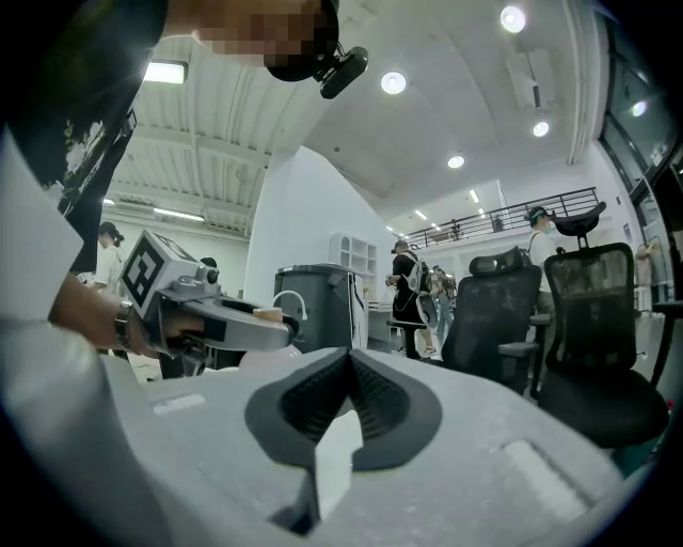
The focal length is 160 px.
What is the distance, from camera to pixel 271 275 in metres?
1.431

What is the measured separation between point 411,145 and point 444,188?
2295 millimetres

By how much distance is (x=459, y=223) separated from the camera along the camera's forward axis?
5.295 meters

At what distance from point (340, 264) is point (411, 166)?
17.201ft

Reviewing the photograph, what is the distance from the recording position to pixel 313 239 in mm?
2766

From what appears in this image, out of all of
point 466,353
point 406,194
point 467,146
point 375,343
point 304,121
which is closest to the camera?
point 466,353

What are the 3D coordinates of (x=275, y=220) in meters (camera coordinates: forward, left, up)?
(1.496, 0.671, 0.487)

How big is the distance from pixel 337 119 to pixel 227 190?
146.22 inches

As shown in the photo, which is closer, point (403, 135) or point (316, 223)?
point (316, 223)

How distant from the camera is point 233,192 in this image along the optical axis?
2714mm

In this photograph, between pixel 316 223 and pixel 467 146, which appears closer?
pixel 316 223

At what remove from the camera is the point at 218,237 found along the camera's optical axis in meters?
3.991

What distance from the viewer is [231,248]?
4.221m

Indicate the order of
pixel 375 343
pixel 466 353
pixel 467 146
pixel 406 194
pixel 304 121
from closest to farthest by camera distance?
pixel 466 353
pixel 304 121
pixel 375 343
pixel 467 146
pixel 406 194

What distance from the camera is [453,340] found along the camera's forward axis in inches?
31.79

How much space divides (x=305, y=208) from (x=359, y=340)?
90.61 inches

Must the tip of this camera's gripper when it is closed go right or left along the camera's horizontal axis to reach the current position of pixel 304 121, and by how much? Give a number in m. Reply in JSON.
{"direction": "left", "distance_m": 0.372}

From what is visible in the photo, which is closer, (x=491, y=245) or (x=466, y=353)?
(x=466, y=353)

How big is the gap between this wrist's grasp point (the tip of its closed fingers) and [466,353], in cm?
100.4

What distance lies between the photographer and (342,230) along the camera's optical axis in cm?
316.7

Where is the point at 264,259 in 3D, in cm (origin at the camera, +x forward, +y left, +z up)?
(140.3, 73.5, 9.8)

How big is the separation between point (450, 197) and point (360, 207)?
5.241m

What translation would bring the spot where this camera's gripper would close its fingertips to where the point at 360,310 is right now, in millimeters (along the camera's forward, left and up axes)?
(1312, -156, -312)

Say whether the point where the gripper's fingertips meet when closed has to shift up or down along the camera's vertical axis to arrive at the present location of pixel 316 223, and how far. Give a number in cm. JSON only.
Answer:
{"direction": "up", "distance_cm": 87.9}

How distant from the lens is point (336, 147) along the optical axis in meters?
4.805

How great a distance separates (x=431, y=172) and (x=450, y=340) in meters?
6.860

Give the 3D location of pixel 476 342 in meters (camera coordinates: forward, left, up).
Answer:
(0.685, -0.720, -0.394)
